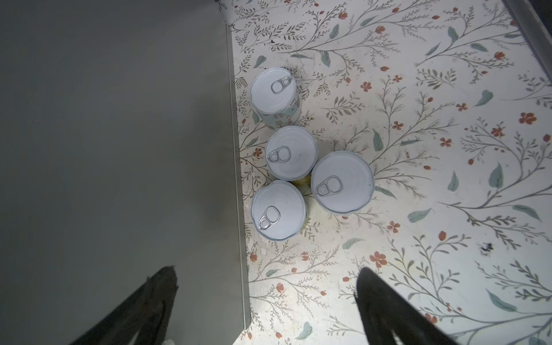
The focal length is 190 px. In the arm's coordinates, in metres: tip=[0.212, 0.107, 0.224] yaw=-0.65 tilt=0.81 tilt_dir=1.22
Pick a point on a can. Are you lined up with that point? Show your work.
Can: at (274, 96)
Going straight down, the gripper lands at: (307, 246)
Offset right in the image ≈ -0.028 m
Offset up in the image ≈ 0.209 m
Image right, in the arm's axes = (cos(yaw), sin(yaw)) = (cos(-0.65), sin(-0.65)) = (0.796, -0.605)
Image up, in the arm's axes = (-sin(yaw), cos(yaw)) = (0.605, 0.796)
Move = offset right × image right + offset up × image up = -0.028 × (0.796, -0.605) + 0.209 × (0.605, 0.796) = (0.104, 0.183) m
Target = tip + move = (0.212, 0.107) + (0.104, 0.183) = (0.316, 0.290) m
Length of the move = √(0.104² + 0.183²) = 0.210 m
Lined up (within 0.02 m)? 0.210 ≥ 0.02, so no
